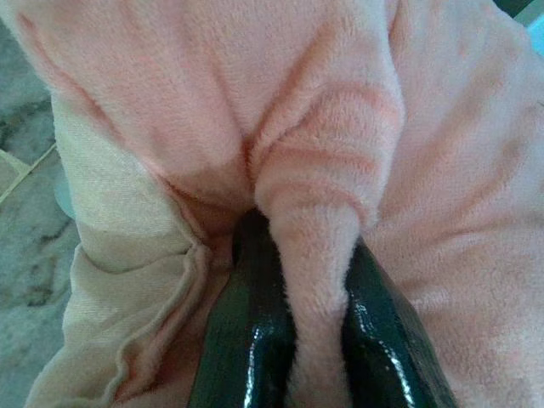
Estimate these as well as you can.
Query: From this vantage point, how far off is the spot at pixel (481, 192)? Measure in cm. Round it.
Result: 10
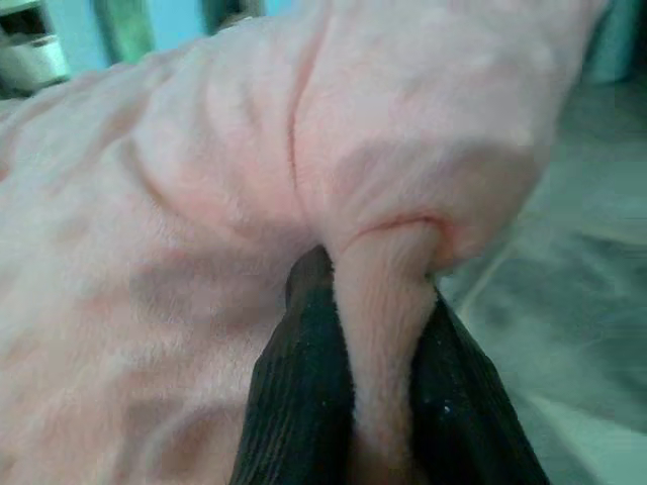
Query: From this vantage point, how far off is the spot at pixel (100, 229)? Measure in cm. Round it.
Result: 10
